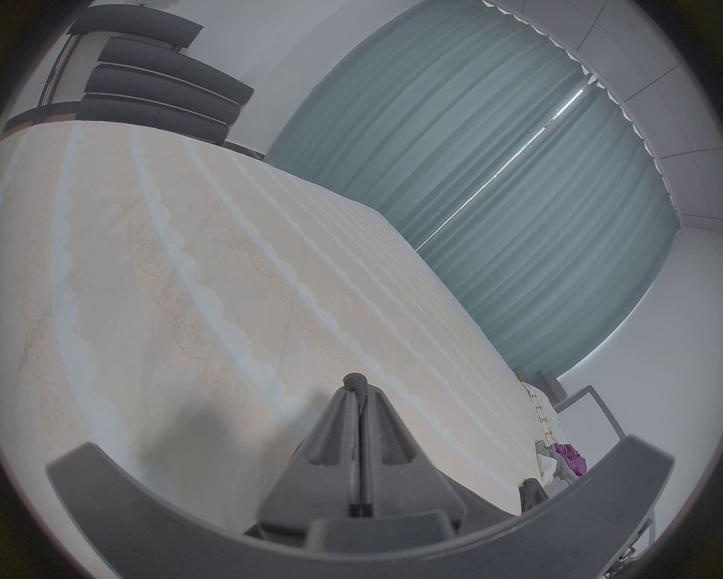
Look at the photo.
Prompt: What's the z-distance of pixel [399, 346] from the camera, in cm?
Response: Pixel [399, 346] has a depth from the camera of 22 centimeters.

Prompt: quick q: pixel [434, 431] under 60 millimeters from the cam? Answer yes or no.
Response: No.

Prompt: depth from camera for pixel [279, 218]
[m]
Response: The distance from the camera to pixel [279, 218] is 0.22 meters.

